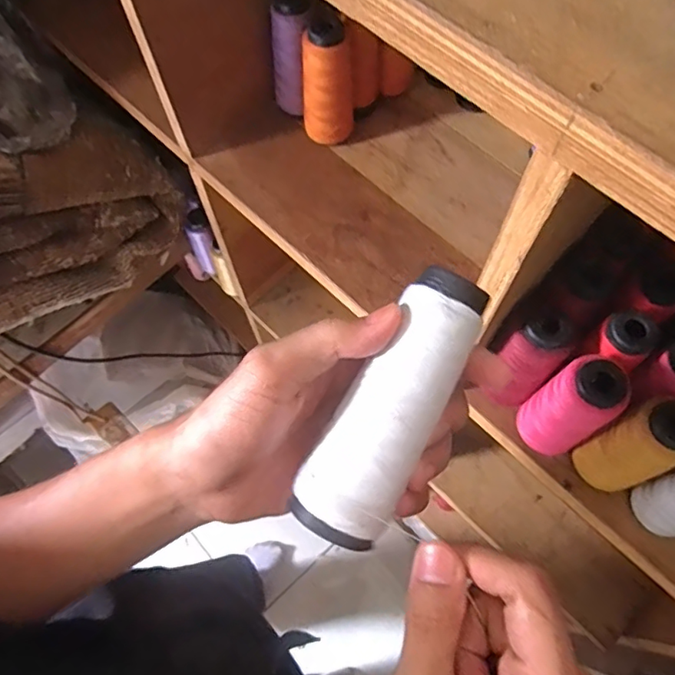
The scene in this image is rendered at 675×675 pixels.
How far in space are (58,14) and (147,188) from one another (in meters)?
0.257

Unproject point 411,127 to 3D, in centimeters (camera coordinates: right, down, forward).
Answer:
(7.4, -21.1, 55.5)

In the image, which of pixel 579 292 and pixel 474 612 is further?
pixel 579 292

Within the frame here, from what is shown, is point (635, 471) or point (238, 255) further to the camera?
point (238, 255)

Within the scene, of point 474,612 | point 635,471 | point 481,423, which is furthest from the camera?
point 481,423

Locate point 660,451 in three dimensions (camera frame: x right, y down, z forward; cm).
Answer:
(19.6, 7.0, 32.6)

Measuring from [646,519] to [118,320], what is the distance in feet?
3.375

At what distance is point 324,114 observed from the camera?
1.666 ft

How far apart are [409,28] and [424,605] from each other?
0.219m

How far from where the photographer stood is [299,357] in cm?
20.8

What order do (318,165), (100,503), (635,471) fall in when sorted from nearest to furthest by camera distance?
(100,503), (635,471), (318,165)

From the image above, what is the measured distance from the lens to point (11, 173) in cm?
55.8

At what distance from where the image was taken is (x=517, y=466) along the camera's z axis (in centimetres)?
72.4

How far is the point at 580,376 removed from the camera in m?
0.335

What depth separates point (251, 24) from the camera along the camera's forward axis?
1.612ft

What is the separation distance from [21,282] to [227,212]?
0.757ft

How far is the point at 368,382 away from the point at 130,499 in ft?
0.408

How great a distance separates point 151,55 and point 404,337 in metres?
0.365

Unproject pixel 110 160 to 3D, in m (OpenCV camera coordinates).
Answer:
(-0.244, -0.191, 0.601)

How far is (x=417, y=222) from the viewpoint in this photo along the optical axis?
1.679 ft

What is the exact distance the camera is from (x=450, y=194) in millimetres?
516

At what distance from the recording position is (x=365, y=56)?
49.5 cm
